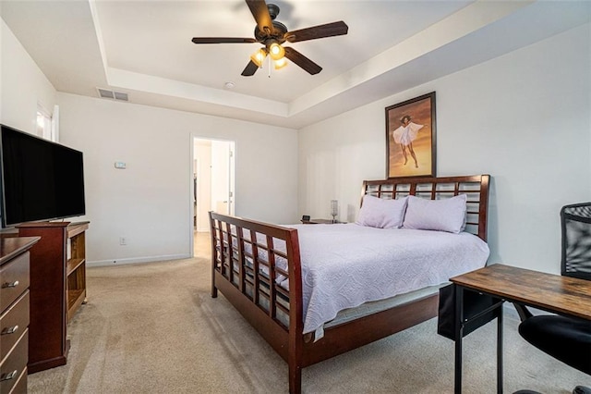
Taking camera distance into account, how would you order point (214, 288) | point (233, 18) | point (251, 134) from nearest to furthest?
point (233, 18) < point (214, 288) < point (251, 134)

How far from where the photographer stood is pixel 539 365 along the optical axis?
1.85m

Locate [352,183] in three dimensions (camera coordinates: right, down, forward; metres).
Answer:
(0.96, -0.23, 4.60)

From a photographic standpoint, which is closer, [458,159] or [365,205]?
[458,159]

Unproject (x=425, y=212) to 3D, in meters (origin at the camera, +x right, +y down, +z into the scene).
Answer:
(1.45, 0.17, 3.04)

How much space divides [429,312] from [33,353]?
9.28 ft

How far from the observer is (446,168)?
3.29 meters

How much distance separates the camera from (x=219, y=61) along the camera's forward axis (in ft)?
11.2

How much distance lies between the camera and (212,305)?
2.81m

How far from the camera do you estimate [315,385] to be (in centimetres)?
164

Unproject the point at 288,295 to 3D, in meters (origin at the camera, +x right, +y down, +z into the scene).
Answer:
(-0.04, 0.58, 1.61)

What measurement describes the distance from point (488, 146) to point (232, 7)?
9.49 feet

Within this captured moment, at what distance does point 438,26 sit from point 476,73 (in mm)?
773

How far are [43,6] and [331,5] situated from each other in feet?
7.49

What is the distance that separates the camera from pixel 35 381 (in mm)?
1652

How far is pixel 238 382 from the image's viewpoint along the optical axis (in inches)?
65.6

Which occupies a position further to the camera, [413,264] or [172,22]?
[172,22]

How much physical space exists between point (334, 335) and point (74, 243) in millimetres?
2710

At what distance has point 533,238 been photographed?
2572mm

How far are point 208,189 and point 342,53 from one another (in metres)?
5.76

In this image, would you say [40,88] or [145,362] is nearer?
[145,362]

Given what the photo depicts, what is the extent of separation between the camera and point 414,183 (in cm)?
354

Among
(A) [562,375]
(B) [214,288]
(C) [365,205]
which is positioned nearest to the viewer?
(A) [562,375]
